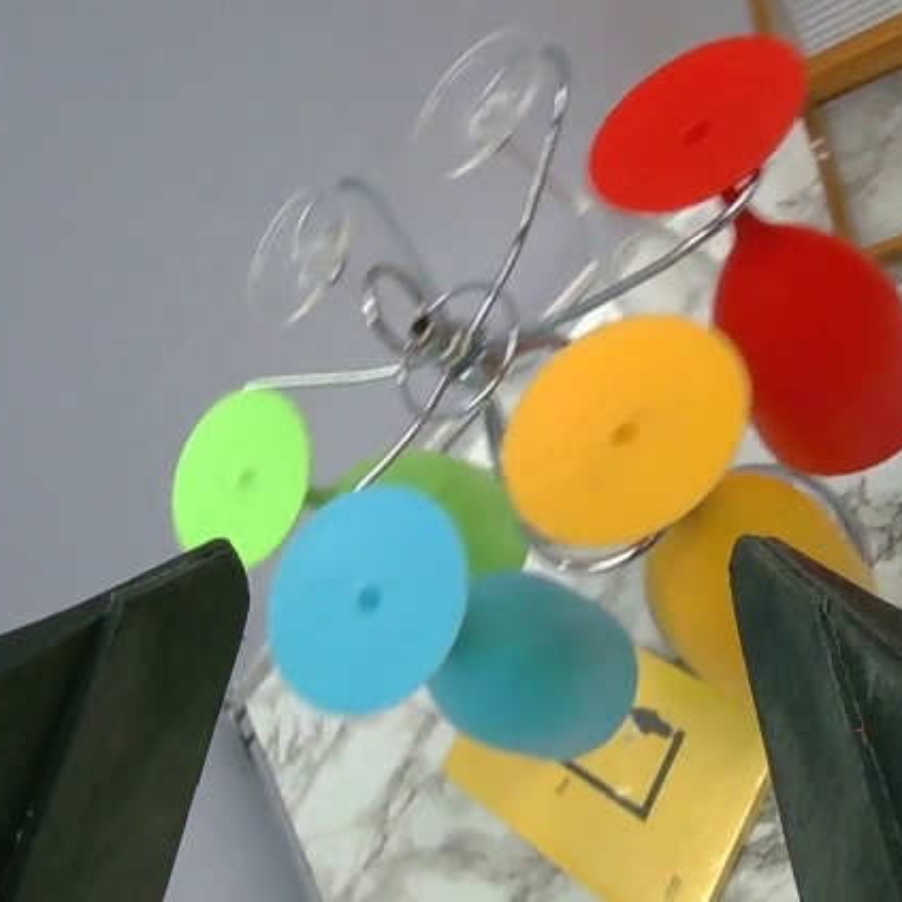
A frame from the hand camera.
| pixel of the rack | (457, 335) |
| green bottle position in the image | Not found |
